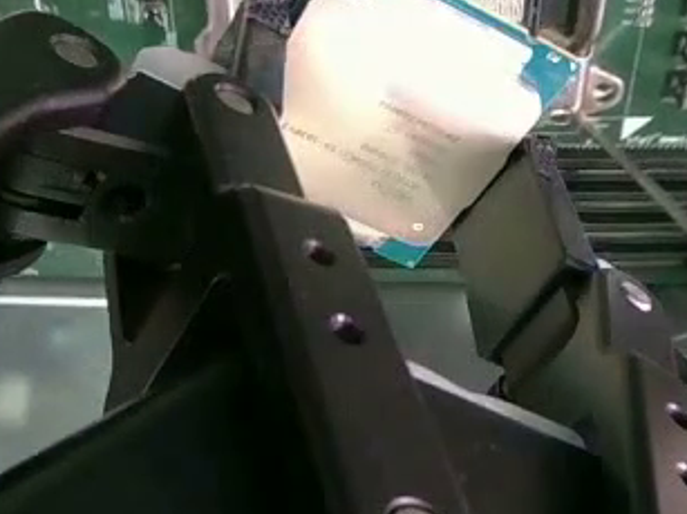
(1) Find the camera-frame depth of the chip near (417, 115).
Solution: 147 mm
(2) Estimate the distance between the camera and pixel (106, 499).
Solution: 64 mm
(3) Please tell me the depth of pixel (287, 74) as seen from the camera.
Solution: 143 mm
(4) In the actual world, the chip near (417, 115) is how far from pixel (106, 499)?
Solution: 97 mm
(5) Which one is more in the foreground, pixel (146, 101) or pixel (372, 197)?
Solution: pixel (146, 101)
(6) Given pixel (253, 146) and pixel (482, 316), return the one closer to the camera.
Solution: pixel (253, 146)
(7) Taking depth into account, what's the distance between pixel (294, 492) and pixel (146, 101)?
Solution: 62 mm
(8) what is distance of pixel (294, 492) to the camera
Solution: 68 mm
